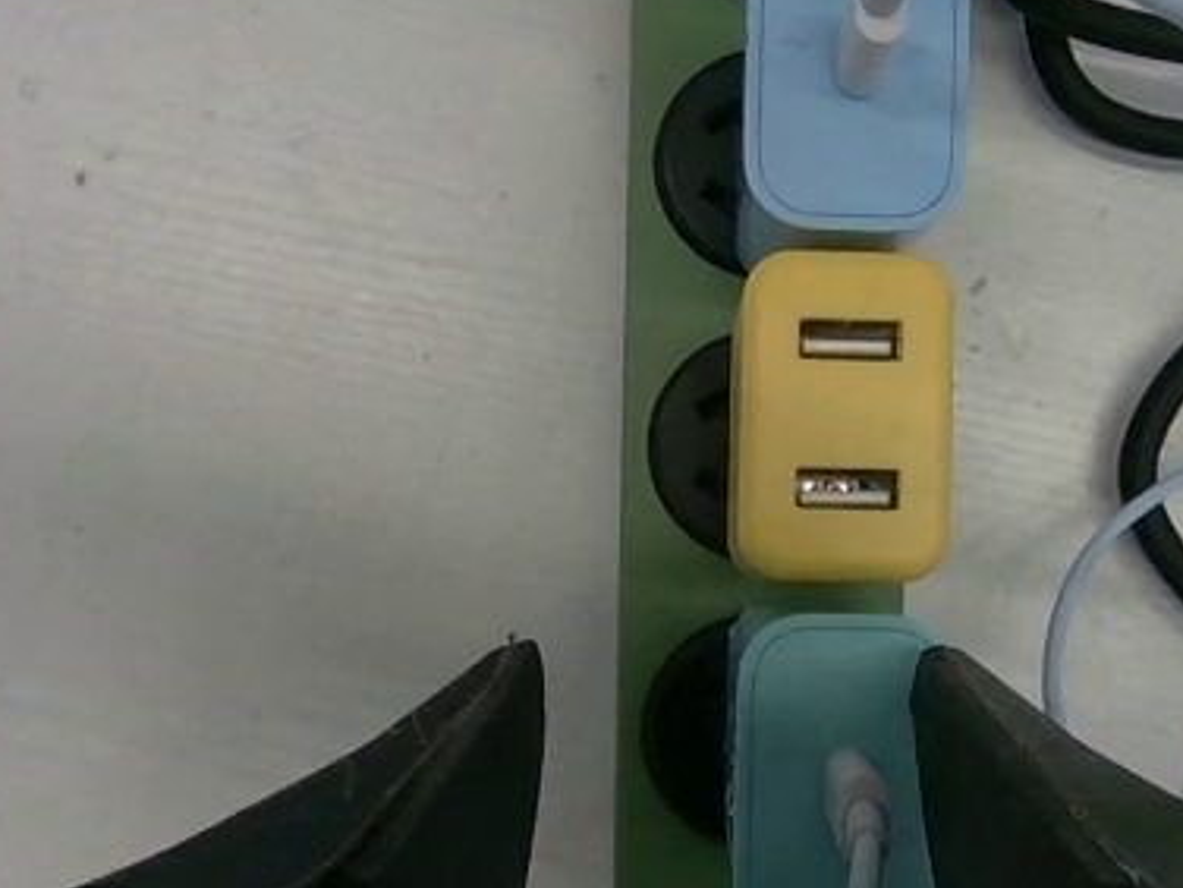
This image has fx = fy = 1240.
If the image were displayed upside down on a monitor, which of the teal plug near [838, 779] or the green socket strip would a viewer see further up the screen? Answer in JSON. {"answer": "the teal plug"}
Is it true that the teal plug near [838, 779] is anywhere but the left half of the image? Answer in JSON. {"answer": "yes"}
